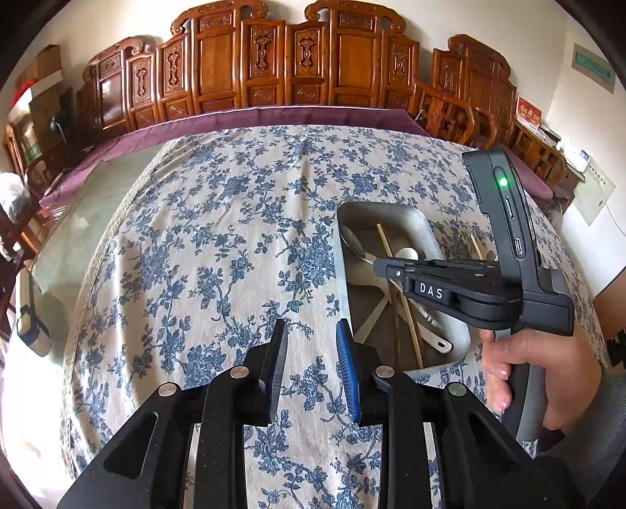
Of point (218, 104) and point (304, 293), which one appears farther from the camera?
point (218, 104)

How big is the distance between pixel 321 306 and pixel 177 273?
0.631 ft

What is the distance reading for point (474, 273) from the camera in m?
0.13

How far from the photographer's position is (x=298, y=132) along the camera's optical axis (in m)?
0.54

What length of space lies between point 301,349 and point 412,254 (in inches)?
6.92

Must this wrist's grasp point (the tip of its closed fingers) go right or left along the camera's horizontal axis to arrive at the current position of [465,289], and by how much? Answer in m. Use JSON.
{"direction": "right", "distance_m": 0.083}

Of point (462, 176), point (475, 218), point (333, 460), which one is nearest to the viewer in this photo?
point (333, 460)

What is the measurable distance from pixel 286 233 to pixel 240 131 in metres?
0.41

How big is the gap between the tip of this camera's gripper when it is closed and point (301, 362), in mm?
118

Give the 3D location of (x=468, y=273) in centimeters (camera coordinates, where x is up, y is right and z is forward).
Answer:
(-0.5, 10.3, 13.6)

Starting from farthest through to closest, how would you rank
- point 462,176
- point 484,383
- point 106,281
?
point 462,176 > point 106,281 > point 484,383

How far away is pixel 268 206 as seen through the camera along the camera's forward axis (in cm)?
36.3

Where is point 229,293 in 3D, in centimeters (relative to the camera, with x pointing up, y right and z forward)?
(-3.1, -9.8, 27.2)

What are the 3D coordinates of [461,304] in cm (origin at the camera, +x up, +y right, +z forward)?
(-2.1, 8.3, 11.5)

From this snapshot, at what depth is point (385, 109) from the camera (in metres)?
1.01

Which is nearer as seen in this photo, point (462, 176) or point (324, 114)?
point (462, 176)

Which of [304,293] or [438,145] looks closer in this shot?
[304,293]

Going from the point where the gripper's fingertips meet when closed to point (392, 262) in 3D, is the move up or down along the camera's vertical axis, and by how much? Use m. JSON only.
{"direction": "up", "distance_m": 0.039}

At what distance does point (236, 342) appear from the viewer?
23.9 centimetres

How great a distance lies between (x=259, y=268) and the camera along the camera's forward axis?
0.29 metres

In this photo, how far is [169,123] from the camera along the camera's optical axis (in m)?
0.92

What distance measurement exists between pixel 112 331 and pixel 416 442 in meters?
0.34

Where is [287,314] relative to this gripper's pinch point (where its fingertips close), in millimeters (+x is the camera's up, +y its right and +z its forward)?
(-18, -28, 130)

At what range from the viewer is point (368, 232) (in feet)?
1.08

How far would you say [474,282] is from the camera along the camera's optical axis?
0.380ft

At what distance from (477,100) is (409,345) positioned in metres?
1.59

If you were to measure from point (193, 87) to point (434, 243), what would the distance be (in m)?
1.33
